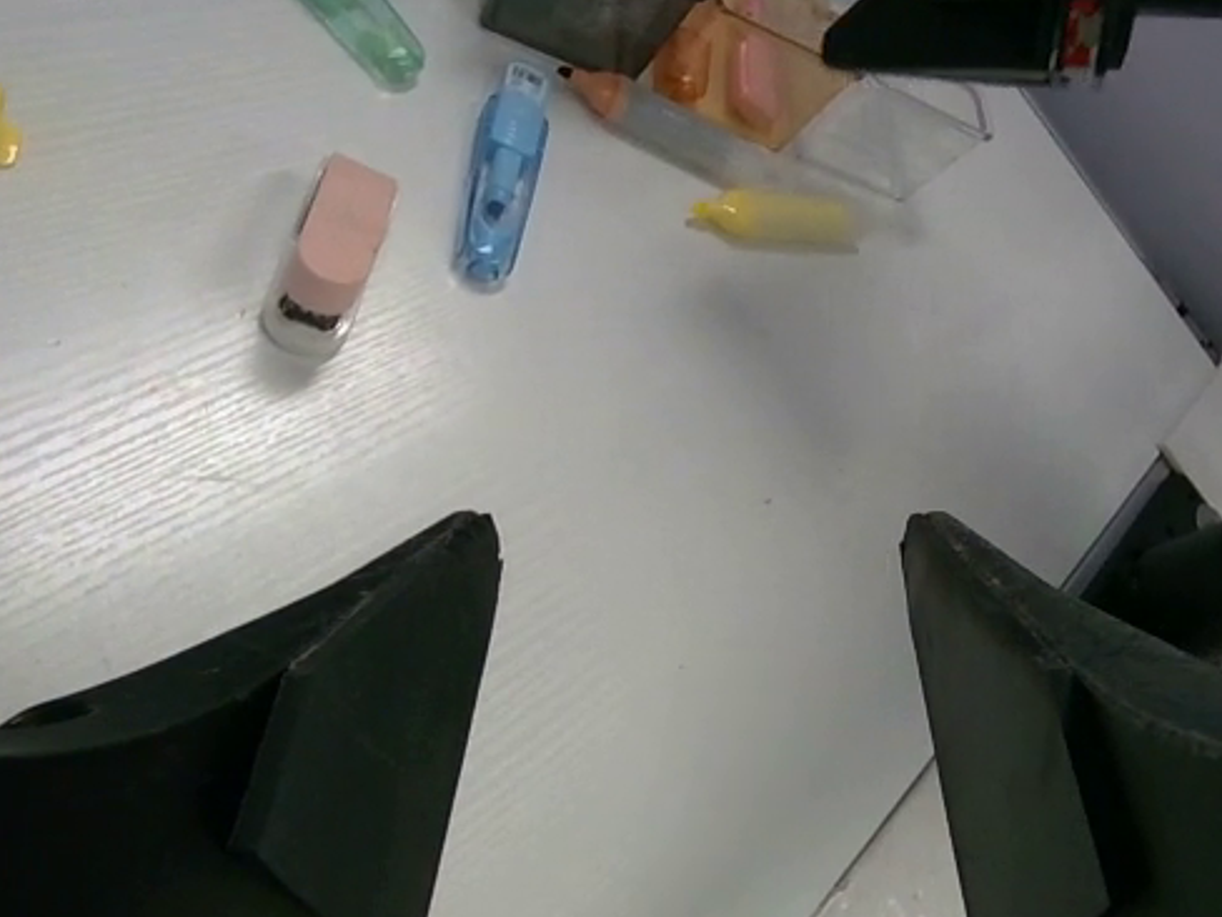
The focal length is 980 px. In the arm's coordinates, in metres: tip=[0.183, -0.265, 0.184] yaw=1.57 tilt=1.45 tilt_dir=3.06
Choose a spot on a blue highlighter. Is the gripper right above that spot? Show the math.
Blue highlighter: at (514, 131)
Going straight down, the gripper lands at: (388, 750)
Error right in the image ≈ 0.003 m
Error up in the image ≈ 0.229 m
Image right, in the arm's axes = (cos(yaw), sin(yaw)) = (cos(1.57), sin(1.57)) = (0.001, 1.000)
Image up, in the arm's axes = (-sin(yaw), cos(yaw)) = (-1.000, 0.001)
Move = error right × image right + error up × image up = 0.003 × (0.001, 1.000) + 0.229 × (-1.000, 0.001) = (-0.229, 0.003) m
Goal = tip + move = (0.183, -0.265) + (-0.229, 0.003) = (-0.046, -0.262) m
Length of the move = √((-0.229)² + 0.003²) = 0.229 m
Lined up (within 0.02 m)? 0.229 ≥ 0.02, so no
